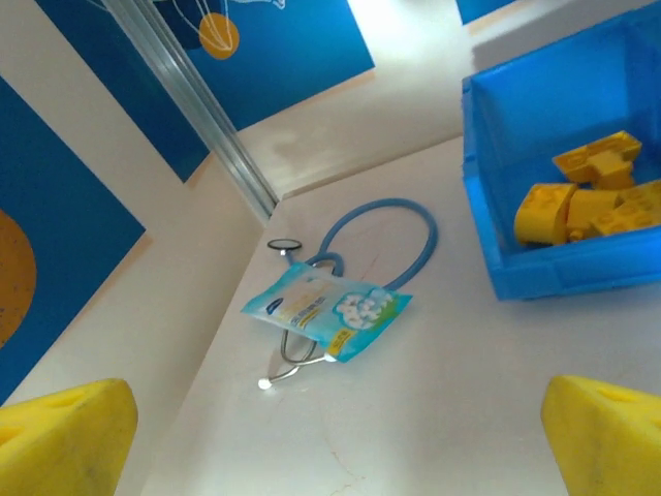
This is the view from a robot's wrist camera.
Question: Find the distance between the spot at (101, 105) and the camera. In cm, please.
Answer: 48.4 cm.

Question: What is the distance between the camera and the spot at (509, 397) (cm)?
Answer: 27.2 cm.

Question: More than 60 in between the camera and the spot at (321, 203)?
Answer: No.

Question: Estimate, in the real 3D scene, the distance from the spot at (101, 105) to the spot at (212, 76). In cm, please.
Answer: 18.7 cm.

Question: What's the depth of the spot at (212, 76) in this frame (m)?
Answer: 0.618 m.

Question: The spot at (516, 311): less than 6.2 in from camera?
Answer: No.

